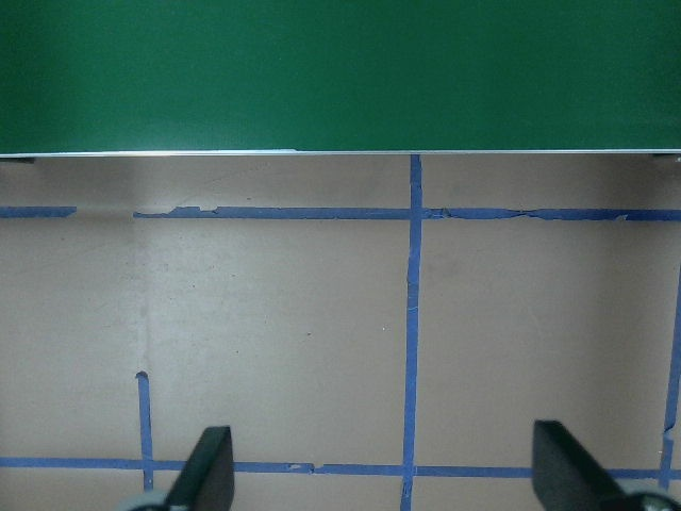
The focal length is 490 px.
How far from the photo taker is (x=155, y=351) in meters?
0.455

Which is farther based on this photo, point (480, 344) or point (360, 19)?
point (480, 344)

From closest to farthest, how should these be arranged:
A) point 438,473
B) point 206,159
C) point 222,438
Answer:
1. point 222,438
2. point 206,159
3. point 438,473

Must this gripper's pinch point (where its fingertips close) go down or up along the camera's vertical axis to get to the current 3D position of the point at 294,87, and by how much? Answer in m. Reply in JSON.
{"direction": "up", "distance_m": 0.177}

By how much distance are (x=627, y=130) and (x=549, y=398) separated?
0.241 m

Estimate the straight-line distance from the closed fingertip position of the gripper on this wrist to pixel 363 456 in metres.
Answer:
0.328

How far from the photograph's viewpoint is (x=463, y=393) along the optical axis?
0.452 meters

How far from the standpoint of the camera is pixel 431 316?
1.455 feet

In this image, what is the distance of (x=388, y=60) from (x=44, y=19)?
0.813ft

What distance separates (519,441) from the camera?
0.456 meters

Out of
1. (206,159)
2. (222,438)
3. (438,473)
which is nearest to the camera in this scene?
(222,438)

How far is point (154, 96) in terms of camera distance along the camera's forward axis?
1.165 feet

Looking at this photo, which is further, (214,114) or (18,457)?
(18,457)

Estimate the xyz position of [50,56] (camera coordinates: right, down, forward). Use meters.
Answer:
(-0.210, -0.143, 0.354)

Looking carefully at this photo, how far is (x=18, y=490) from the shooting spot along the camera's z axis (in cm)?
47.6

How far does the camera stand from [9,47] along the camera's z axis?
0.354 m

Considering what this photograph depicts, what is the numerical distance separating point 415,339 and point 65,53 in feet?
1.169

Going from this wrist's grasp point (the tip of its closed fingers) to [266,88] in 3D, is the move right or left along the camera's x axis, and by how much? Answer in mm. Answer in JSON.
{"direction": "left", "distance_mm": 66}

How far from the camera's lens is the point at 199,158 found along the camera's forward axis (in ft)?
1.413

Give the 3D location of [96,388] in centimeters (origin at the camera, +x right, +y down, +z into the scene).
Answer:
(-23.0, 12.3, 46.1)

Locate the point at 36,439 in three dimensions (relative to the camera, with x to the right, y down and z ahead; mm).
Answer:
(-292, 175, 469)

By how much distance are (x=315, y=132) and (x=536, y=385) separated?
0.983ft

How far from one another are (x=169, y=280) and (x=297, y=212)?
131mm

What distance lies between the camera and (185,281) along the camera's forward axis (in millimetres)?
446

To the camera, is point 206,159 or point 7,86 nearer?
point 7,86

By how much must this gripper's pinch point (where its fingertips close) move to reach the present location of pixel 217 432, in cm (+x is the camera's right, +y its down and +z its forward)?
(-4.7, -0.8, -2.1)

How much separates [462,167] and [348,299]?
0.152 m
